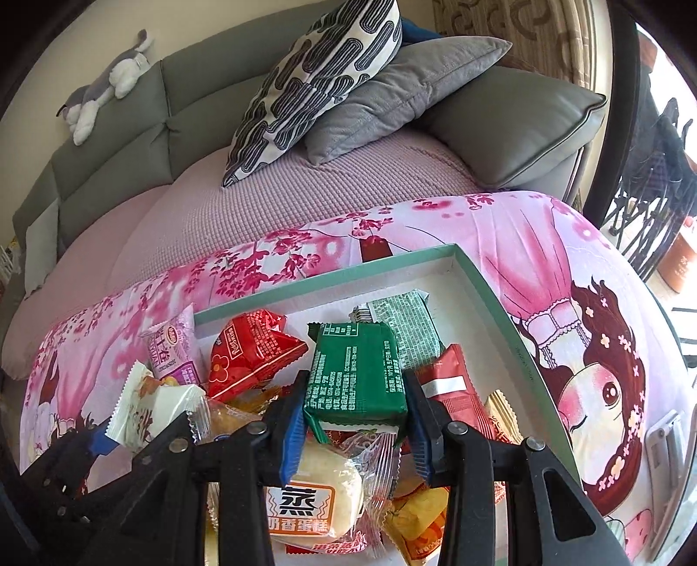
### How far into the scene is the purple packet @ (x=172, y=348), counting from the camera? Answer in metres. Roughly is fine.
0.17m

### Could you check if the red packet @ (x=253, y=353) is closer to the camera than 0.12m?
no

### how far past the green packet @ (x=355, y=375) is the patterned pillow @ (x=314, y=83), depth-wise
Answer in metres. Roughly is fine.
0.17m

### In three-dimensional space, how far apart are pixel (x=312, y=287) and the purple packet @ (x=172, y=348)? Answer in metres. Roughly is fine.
0.13m

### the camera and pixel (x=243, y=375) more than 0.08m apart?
yes

